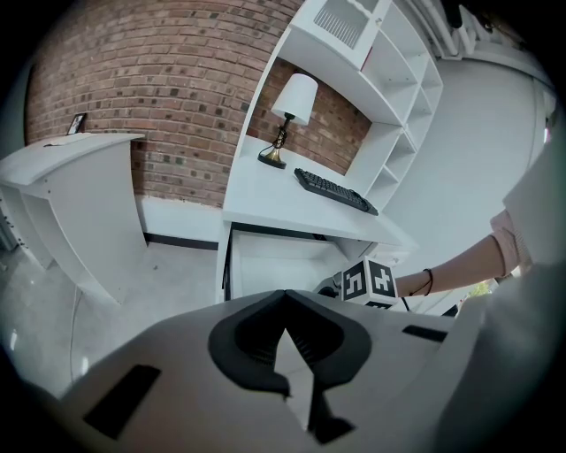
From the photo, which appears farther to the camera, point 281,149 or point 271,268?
point 281,149

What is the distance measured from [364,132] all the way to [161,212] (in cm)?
152.0

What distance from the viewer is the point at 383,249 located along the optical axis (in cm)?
37.4

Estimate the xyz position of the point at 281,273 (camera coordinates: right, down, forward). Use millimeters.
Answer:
(-4, 133, 360)

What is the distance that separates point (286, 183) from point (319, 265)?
292mm

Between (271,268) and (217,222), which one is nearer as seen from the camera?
(271,268)

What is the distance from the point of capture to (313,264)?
43.5 cm

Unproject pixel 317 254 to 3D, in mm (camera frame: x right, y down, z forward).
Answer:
(120, 96, 444)

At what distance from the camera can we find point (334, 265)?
43.2 cm

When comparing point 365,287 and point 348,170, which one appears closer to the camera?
point 365,287

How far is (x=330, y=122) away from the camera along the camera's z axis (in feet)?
2.198

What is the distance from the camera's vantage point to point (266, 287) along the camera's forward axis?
30.7cm

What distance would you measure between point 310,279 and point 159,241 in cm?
114.1

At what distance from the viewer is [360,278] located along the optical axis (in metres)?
0.170

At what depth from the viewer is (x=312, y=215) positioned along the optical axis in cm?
25.5

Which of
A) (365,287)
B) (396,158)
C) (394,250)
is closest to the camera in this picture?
(365,287)

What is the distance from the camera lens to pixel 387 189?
0.788 metres

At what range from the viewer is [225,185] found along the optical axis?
30.18 inches

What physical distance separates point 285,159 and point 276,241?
1.675 feet

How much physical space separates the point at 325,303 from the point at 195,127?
848 millimetres

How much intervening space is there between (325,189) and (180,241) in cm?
106.8

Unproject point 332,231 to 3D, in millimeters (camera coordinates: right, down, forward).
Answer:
(93, 9, 239)

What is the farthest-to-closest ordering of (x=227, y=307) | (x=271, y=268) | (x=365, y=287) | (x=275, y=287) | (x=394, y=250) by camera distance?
(x=394, y=250) > (x=271, y=268) > (x=275, y=287) > (x=365, y=287) > (x=227, y=307)
